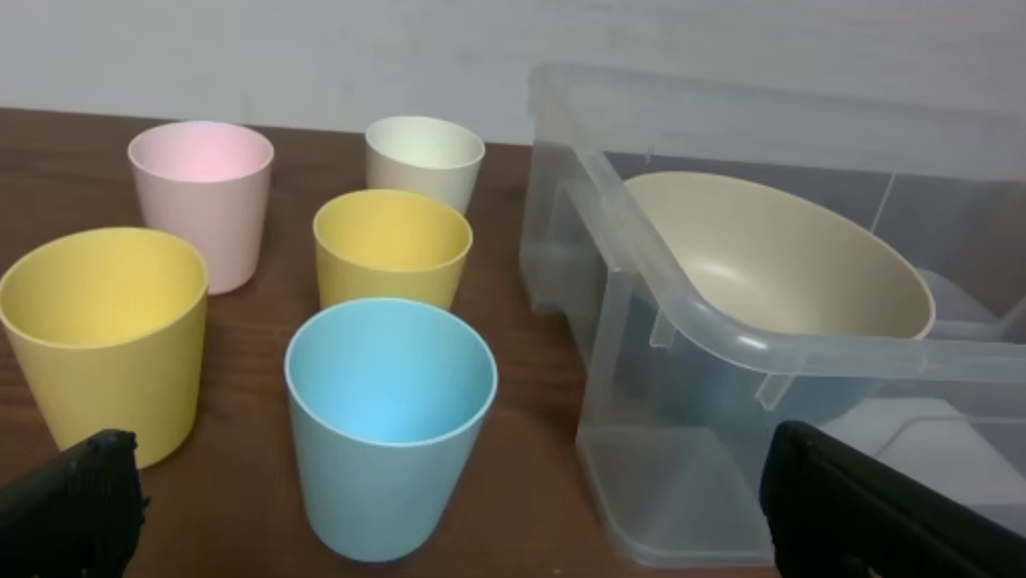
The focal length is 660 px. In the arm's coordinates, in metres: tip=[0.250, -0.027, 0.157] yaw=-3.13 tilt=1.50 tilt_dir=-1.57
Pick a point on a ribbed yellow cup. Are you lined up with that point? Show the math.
Ribbed yellow cup: pixel (101, 297)
Where the gripper would land if lowered vertically: below the picture
Error right in the picture: about -0.135 m
Error up in the picture: about 0.171 m
Picture right, in the arm's axes = (cos(yaw), sin(yaw)) = (cos(-3.13), sin(-3.13)) = (-1.000, -0.012)
Picture up, in the arm's axes = (-sin(yaw), cos(yaw)) = (0.012, -1.000)
Move = error right * picture right + error up * picture up = -0.135 * (-1.000, -0.012) + 0.171 * (0.012, -1.000) = (0.137, -0.169) m
New position = tip + move = (0.250, -0.027) + (0.137, -0.169) = (0.387, -0.196) m
Distance to move = sqrt(0.137^2 + (-0.169)^2) = 0.218 m
Lined up (within 0.02 m)? 0.218 >= 0.02, so no
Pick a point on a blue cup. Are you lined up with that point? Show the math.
Blue cup: pixel (391, 367)
Where the gripper would land if lowered vertically: below the picture
Error right in the picture: about -0.002 m
Error up in the picture: about 0.143 m
Picture right, in the arm's axes = (cos(yaw), sin(yaw)) = (cos(-3.13), sin(-3.13)) = (-1.000, -0.012)
Picture up, in the arm's axes = (-sin(yaw), cos(yaw)) = (0.012, -1.000)
Move = error right * picture right + error up * picture up = -0.002 * (-1.000, -0.012) + 0.143 * (0.012, -1.000) = (0.004, -0.143) m
New position = tip + move = (0.250, -0.027) + (0.004, -0.143) = (0.254, -0.170) m
Distance to move = sqrt(0.004^2 + (-0.143)^2) = 0.143 m
Lined up (within 0.02 m)? 0.143 >= 0.02, so no
